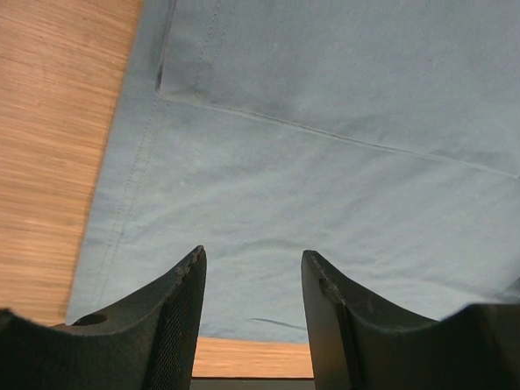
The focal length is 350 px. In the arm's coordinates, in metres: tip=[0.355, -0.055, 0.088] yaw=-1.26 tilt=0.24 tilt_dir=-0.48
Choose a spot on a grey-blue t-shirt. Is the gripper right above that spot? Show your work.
Grey-blue t-shirt: pixel (333, 175)
Where the gripper would land: (235, 161)
Gap right in the picture ≈ 0.064 m
Gap up in the picture ≈ -0.017 m
Picture right, in the arm's axes = (cos(yaw), sin(yaw)) = (cos(-1.26), sin(-1.26)) = (0.306, -0.952)
Picture up, in the arm's axes = (-sin(yaw), cos(yaw)) = (0.952, 0.306)
Move = gap right * picture right + gap up * picture up = 0.064 * (0.306, -0.952) + (-0.017) * (0.952, 0.306) = (0.003, -0.066) m
Goal = tip + move = (0.355, -0.055) + (0.003, -0.066) = (0.358, -0.121) m
Distance to move = sqrt(0.003^2 + (-0.066)^2) = 0.066 m
Lined up (within 0.02 m)? 0.066 >= 0.02, so no
